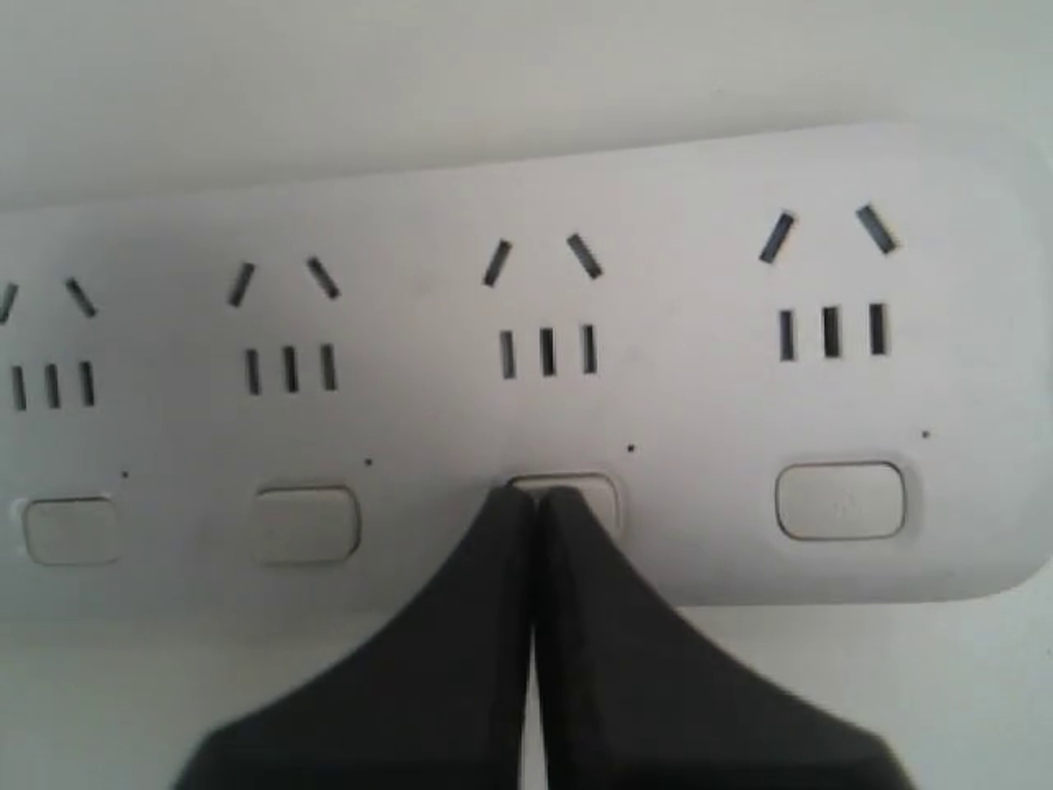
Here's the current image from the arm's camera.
Prompt: Scanning the photo bottom row first and moving up, which gets encountered later, the switch at (825, 501) or the power strip at (777, 336)?
Response: The power strip.

Prompt: Moving sideways, through which edge could the switch at (825, 501) leave the frame only after the longer trip: left or right?
Response: Left.

Prompt: With col = int(2 * x / width), which index would the switch at (825, 501) get, column 1 or column 0?
Response: Column 1.

